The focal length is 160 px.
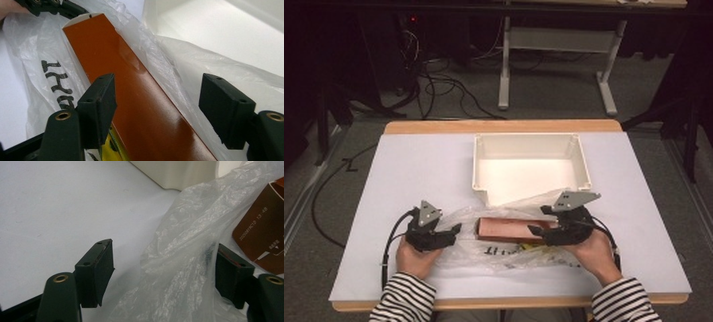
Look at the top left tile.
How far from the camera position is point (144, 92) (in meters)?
0.14

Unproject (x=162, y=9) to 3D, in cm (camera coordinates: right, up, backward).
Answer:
(3.3, 11.2, -25.6)

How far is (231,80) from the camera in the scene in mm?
200

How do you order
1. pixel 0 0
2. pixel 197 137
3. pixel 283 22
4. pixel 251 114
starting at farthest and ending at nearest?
pixel 283 22 → pixel 0 0 → pixel 197 137 → pixel 251 114

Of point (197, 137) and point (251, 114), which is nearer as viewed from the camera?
point (251, 114)

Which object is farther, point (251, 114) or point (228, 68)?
point (228, 68)

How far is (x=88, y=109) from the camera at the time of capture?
7.0 cm

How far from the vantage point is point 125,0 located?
29.3 centimetres

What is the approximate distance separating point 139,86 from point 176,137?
0.05 m

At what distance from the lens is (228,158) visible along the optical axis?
153mm

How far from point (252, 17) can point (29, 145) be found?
32.8 centimetres

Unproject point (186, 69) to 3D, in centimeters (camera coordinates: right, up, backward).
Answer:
(5.8, 1.4, -20.9)

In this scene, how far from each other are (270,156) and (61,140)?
0.233 feet

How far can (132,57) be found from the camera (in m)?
0.16

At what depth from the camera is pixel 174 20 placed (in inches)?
10.24

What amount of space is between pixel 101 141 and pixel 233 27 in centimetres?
26.2

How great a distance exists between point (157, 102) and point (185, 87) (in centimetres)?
7.2

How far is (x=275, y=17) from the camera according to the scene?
254 mm

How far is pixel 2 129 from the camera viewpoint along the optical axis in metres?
0.18

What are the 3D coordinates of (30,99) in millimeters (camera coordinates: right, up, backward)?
(-133, -22, -195)

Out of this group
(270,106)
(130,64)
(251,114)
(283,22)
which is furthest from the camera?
(283,22)

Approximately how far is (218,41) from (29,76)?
0.26m
